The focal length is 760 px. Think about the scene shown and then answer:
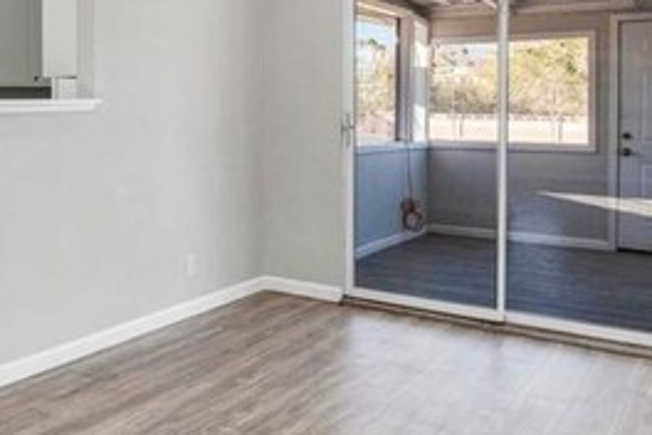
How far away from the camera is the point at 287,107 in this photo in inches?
197

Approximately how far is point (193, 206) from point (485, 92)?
1.89m

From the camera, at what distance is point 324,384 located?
362cm

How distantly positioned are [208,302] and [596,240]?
2349mm

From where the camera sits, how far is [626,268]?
486 centimetres

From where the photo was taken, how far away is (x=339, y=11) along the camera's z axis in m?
4.76

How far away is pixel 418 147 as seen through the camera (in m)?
5.65

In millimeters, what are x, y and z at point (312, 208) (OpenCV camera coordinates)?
(-109, -71, 5012)

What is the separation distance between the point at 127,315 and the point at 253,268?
120 centimetres

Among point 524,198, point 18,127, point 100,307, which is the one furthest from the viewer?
point 524,198

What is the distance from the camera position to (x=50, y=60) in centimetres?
374

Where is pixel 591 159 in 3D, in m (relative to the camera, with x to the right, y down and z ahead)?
(1.47, -0.36, 4.56)

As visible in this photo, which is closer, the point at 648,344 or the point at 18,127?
the point at 18,127

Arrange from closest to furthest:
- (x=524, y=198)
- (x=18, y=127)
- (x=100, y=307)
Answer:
(x=18, y=127) → (x=100, y=307) → (x=524, y=198)

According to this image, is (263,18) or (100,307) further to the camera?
(263,18)

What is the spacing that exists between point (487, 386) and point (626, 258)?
1638mm

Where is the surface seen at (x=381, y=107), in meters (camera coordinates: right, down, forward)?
(0.36, -0.78, 5.32)

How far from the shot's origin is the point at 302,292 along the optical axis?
5106 millimetres

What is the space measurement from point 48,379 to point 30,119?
1206 mm

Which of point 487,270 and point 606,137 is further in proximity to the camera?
point 487,270

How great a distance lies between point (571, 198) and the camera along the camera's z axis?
472cm

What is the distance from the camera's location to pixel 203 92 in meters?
4.49

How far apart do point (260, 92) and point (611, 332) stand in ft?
8.05
